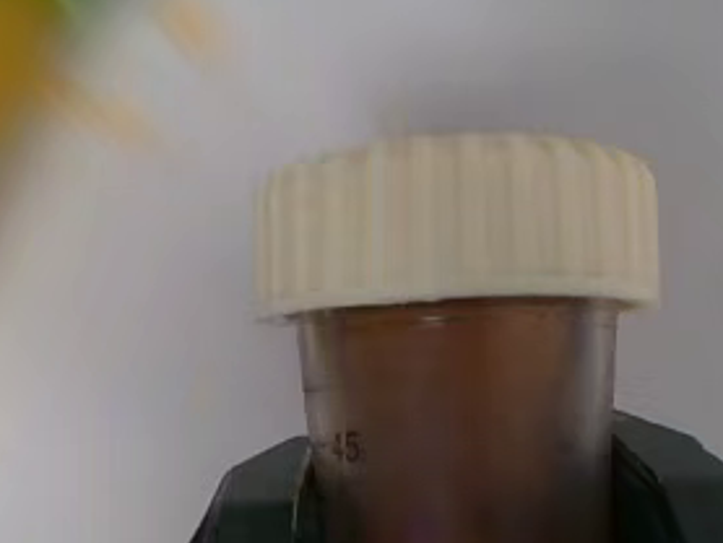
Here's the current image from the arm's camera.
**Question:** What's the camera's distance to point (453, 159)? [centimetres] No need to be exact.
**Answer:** 8 cm

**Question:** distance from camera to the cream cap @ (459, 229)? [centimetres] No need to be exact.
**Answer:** 8 cm

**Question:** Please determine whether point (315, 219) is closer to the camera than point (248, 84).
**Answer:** Yes

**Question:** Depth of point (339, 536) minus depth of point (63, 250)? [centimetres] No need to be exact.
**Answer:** -5 cm

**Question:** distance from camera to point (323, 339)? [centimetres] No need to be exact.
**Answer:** 8 cm

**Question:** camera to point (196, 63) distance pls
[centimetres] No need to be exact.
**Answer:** 14 cm

